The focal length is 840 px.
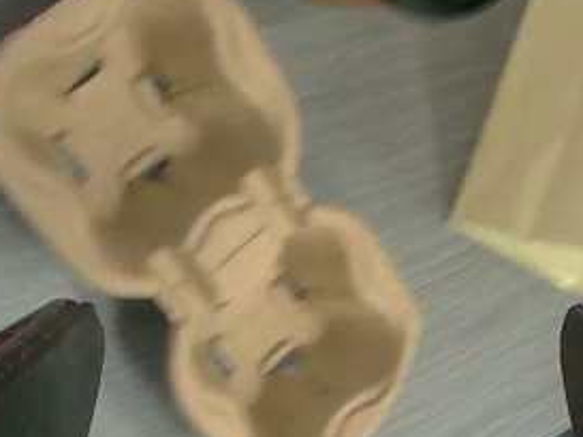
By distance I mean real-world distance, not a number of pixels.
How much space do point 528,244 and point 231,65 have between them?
171 millimetres

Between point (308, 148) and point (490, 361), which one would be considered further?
point (490, 361)

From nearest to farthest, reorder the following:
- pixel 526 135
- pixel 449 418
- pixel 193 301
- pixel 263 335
pixel 193 301
pixel 263 335
pixel 526 135
pixel 449 418

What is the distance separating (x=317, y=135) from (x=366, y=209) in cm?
4.6

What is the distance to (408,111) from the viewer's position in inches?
16.02

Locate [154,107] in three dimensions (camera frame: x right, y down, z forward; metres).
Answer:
(-0.053, -0.044, 0.334)

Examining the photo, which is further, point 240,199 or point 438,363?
point 438,363

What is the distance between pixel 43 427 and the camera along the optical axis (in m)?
0.123

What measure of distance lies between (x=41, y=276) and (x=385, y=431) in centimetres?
19.5

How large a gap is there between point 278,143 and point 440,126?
5.06 inches

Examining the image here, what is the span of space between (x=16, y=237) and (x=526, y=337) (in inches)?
11.48

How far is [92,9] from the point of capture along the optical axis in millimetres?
274

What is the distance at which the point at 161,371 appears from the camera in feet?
1.159

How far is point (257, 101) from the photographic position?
0.313m

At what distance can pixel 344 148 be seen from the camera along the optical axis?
38.9 cm

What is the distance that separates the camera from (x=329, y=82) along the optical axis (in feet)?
1.247

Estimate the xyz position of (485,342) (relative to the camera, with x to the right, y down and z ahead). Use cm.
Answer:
(10.7, 6.8, 45.6)

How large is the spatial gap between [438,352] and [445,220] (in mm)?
70

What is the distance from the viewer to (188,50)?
31.1 centimetres

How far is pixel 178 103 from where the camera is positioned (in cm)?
33.4

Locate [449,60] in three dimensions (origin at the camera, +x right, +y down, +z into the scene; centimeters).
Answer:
(8.0, -7.9, 41.7)

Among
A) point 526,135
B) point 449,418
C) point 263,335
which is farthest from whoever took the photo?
point 449,418

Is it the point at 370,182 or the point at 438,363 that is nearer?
the point at 370,182
